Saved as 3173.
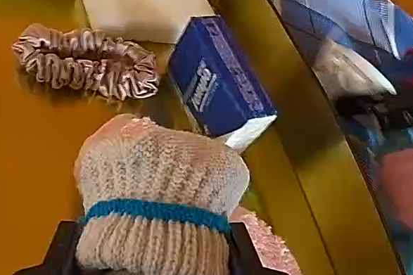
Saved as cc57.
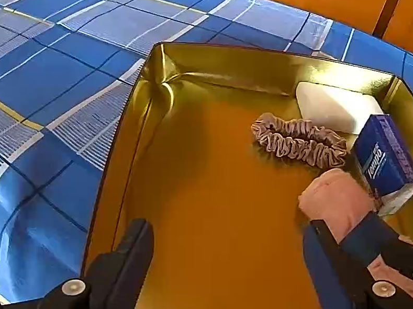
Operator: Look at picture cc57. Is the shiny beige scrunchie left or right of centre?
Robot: right
